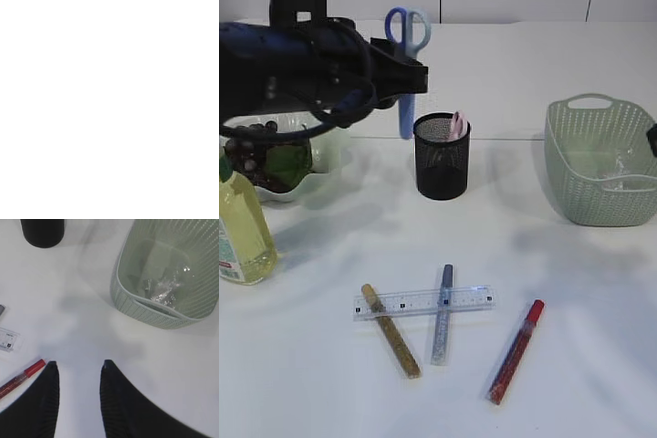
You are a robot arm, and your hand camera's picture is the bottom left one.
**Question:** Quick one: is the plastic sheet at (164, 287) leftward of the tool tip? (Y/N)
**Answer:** N.

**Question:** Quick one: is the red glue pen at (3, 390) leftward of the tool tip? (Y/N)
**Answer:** Y.

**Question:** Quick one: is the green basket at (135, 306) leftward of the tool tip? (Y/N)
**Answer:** N.

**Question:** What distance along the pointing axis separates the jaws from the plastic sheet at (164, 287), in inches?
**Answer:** Around 10.2 in.

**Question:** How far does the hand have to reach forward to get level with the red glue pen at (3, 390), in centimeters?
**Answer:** Around 15.9 cm.

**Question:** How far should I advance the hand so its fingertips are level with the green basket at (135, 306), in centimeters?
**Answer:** Around 20.8 cm.

